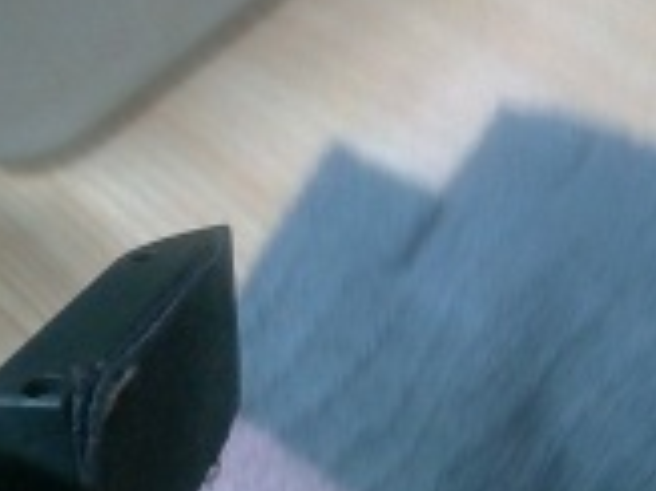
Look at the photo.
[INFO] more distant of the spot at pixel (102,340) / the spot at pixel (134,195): the spot at pixel (134,195)
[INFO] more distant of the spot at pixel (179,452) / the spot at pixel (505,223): the spot at pixel (505,223)
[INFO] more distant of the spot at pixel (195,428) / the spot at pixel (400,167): the spot at pixel (400,167)
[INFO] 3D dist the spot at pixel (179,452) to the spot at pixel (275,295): 0.11 metres
